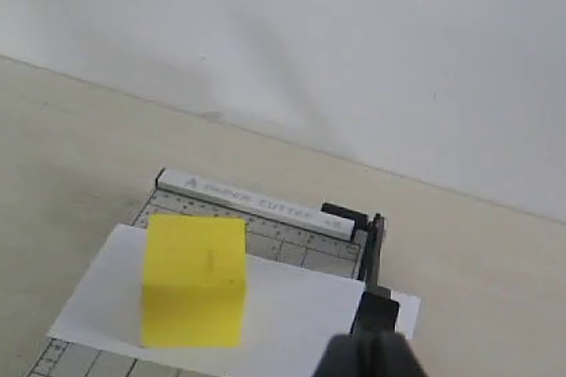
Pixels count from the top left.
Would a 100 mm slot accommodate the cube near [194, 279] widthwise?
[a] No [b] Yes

[b] Yes

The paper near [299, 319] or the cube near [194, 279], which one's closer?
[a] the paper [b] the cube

[b] the cube

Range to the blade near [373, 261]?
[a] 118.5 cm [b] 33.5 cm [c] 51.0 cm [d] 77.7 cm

[c] 51.0 cm

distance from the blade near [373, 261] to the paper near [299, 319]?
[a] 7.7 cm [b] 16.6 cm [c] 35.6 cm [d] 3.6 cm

[a] 7.7 cm

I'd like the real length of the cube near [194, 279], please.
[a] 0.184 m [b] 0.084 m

[b] 0.084 m

